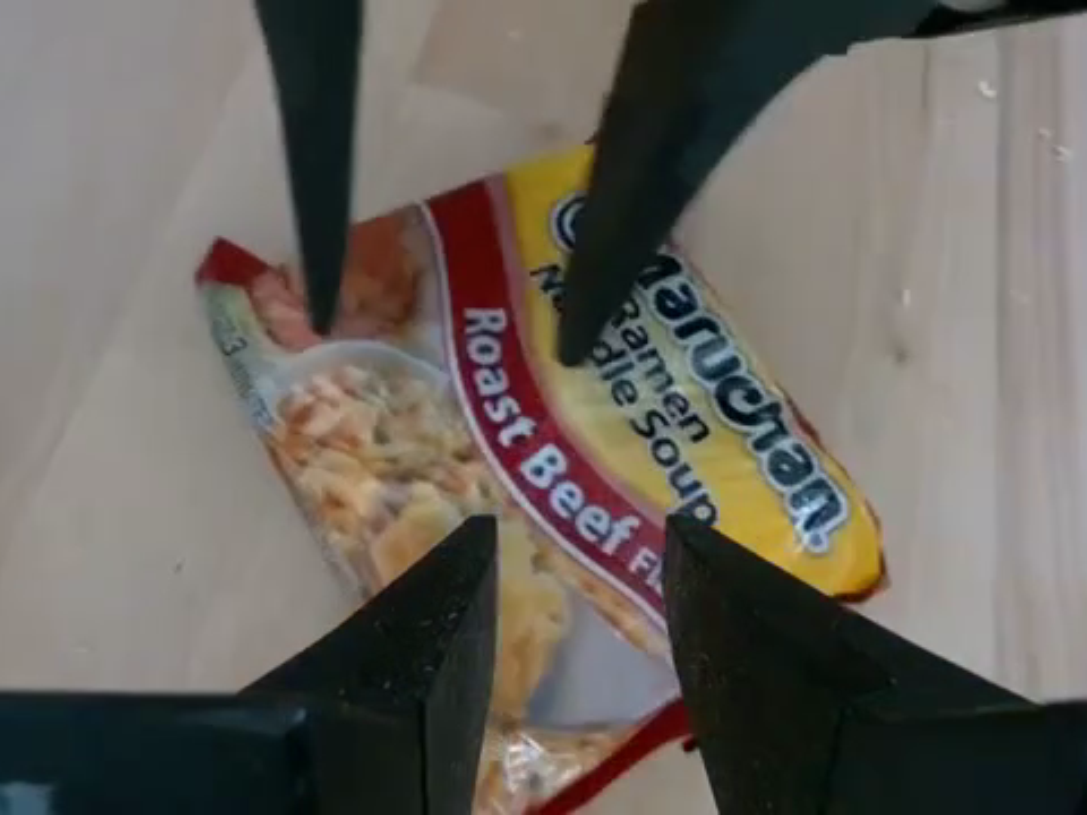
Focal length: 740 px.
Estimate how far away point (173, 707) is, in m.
0.035
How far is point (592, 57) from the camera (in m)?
0.236
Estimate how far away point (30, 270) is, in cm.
18.9
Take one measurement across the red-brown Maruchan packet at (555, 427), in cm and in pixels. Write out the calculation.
True span ≈ 10.4 cm
Edges: (335, 558), (729, 325)
Apparent span = sqrt((729 - 335)^2 + (558 - 325)^2) = 458 px
